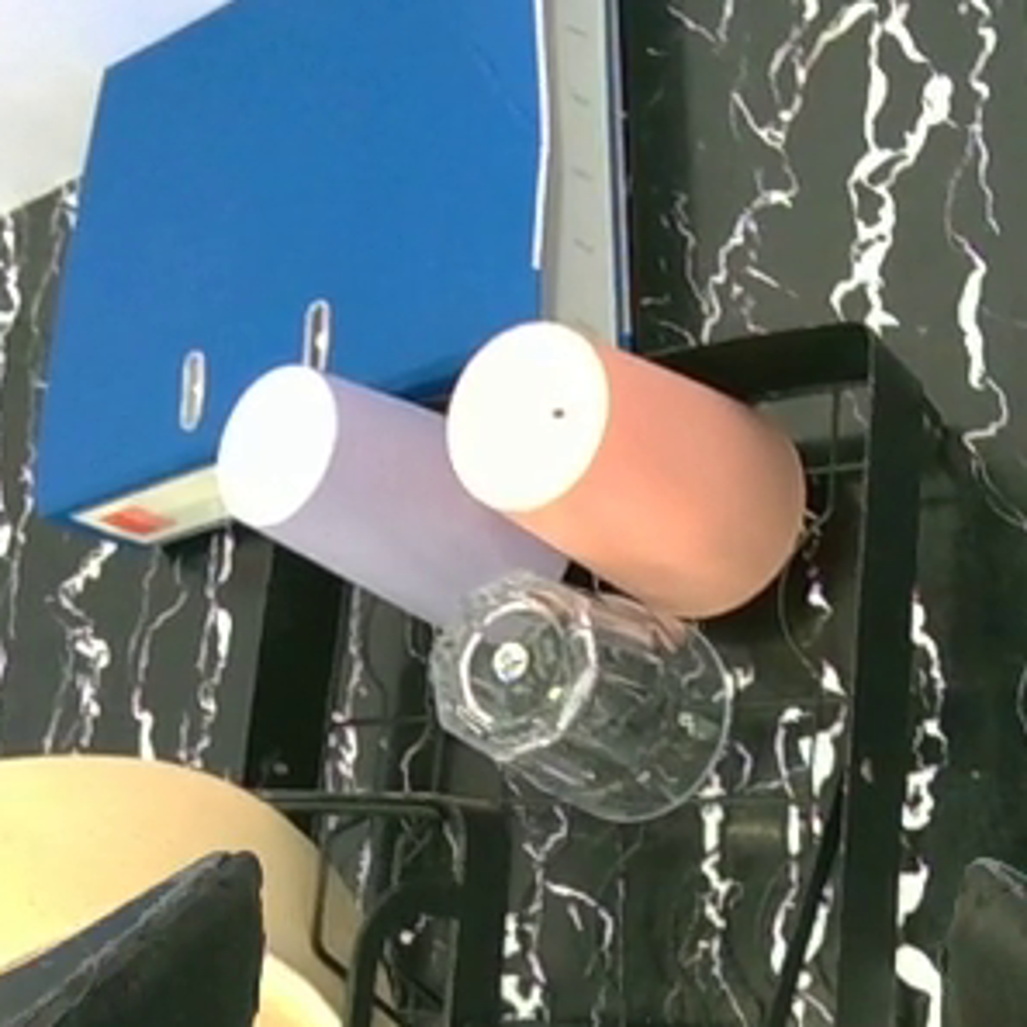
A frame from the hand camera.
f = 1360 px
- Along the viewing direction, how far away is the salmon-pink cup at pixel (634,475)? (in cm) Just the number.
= 43.6
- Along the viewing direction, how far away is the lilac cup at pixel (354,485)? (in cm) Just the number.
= 47.9
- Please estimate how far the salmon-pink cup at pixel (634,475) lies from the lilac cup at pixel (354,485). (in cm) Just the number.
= 10.7
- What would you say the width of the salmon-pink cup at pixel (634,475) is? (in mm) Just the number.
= 73
